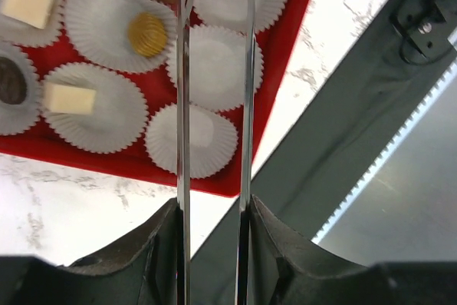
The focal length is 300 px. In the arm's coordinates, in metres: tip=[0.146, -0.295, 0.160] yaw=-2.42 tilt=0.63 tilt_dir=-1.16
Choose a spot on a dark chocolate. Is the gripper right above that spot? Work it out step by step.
Dark chocolate: pixel (6, 81)
Going straight down, the gripper lands at: (180, 142)
Error right in the picture ~ -0.132 m
Error up in the picture ~ 0.059 m
Picture right, in the arm's axes = (cos(yaw), sin(yaw)) = (cos(-2.42), sin(-2.42)) = (-0.751, -0.661)
Picture up, in the arm's axes = (-sin(yaw), cos(yaw)) = (0.661, -0.751)
Move = error right * picture right + error up * picture up = -0.132 * (-0.751, -0.661) + 0.059 * (0.661, -0.751) = (0.138, 0.043) m
Goal = tip + move = (0.146, -0.295) + (0.138, 0.043) = (0.284, -0.252) m
Length of the move = sqrt(0.138**2 + 0.043**2) = 0.145 m
Lined up (within 0.02 m)? 0.145 >= 0.02, so no
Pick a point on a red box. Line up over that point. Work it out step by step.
Red box: pixel (40, 144)
Going straight down, the gripper lands at: (180, 142)
Error right in the picture ~ -0.111 m
Error up in the picture ~ 0.012 m
Picture right, in the arm's axes = (cos(yaw), sin(yaw)) = (cos(-2.42), sin(-2.42)) = (-0.751, -0.661)
Picture up, in the arm's axes = (-sin(yaw), cos(yaw)) = (0.661, -0.751)
Move = error right * picture right + error up * picture up = -0.111 * (-0.751, -0.661) + 0.012 * (0.661, -0.751) = (0.091, 0.064) m
Goal = tip + move = (0.146, -0.295) + (0.091, 0.064) = (0.237, -0.231) m
Length of the move = sqrt(0.091**2 + 0.064**2) = 0.111 m
Already lined up (within 0.02 m)? 0.111 >= 0.02, so no
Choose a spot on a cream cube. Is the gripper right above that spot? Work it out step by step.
Cream cube: pixel (26, 2)
Going straight down, the gripper lands at: (180, 142)
Error right in the picture ~ -0.108 m
Error up in the picture ~ 0.112 m
Picture right, in the arm's axes = (cos(yaw), sin(yaw)) = (cos(-2.42), sin(-2.42)) = (-0.751, -0.661)
Picture up, in the arm's axes = (-sin(yaw), cos(yaw)) = (0.661, -0.751)
Move = error right * picture right + error up * picture up = -0.108 * (-0.751, -0.661) + 0.112 * (0.661, -0.751) = (0.155, -0.013) m
Goal = tip + move = (0.146, -0.295) + (0.155, -0.013) = (0.301, -0.308) m
Length of the move = sqrt(0.155**2 + (-0.013)**2) = 0.156 m
Lined up (within 0.02 m)? 0.156 >= 0.02, so no
